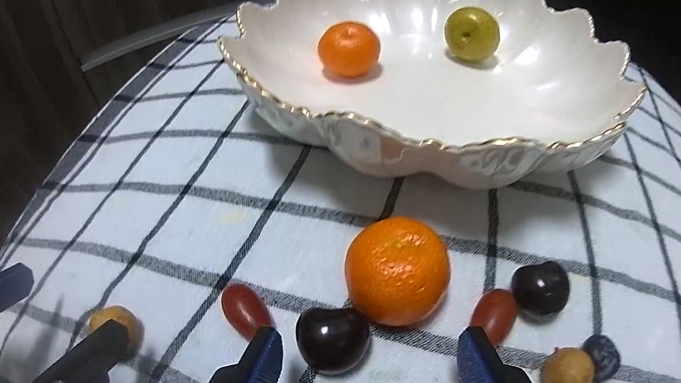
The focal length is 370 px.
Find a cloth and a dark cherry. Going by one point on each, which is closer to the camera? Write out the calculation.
Cloth: pixel (186, 204), depth ≈ 19.6 cm
Dark cherry: pixel (332, 338), depth ≈ 13.1 cm
Compare the depths: 13.1 < 19.6
Closer: dark cherry
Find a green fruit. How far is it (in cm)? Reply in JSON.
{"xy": [472, 35], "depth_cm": 25.2}
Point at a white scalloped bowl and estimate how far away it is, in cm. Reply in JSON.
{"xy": [423, 149], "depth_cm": 14.1}
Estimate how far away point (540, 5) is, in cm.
25.5
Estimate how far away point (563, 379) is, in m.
0.12
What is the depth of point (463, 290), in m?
0.17
